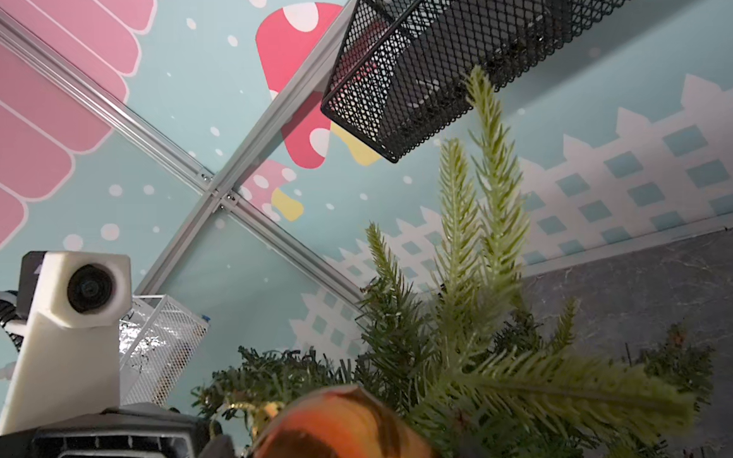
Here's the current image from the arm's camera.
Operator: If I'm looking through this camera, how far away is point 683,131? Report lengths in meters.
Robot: Roughly 0.453 meters.
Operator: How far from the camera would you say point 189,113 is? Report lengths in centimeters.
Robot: Roughly 73.1 centimeters.
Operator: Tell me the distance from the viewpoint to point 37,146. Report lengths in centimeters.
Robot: Roughly 69.7 centimeters.
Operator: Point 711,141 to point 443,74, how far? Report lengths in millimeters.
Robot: Roughly 339 millimeters.
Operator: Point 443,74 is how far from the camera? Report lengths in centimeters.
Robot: Roughly 29.2 centimeters.
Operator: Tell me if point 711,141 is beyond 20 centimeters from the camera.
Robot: Yes.
